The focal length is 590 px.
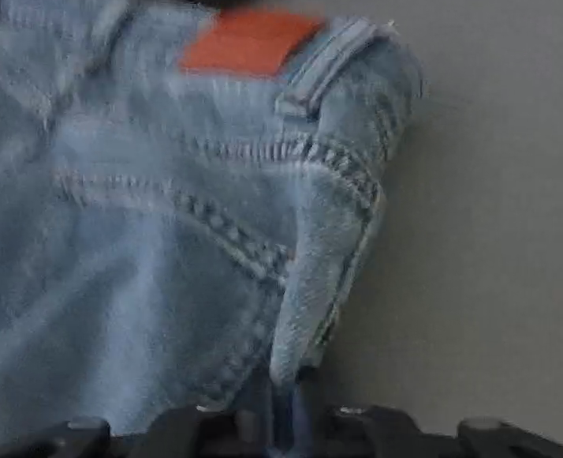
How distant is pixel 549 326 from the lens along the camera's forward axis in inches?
6.42

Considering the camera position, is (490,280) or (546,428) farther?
(490,280)

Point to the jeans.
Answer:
(85, 226)

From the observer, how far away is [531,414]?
151mm

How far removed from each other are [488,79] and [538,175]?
53mm

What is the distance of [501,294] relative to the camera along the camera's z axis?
0.174 m

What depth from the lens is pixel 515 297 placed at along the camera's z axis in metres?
0.172

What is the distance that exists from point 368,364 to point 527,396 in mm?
50

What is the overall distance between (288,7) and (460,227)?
0.530 feet

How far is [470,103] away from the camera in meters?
0.220

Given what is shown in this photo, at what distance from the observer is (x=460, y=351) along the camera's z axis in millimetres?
168

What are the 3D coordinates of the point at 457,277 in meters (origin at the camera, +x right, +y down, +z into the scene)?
(0.057, 0.016, 0.182)

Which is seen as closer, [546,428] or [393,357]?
[546,428]

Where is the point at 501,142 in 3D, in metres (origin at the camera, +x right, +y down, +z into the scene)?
(0.081, -0.032, 0.206)

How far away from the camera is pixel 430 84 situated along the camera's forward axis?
23.2cm

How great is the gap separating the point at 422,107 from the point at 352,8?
3.21 inches

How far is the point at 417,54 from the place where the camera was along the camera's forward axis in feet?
0.798
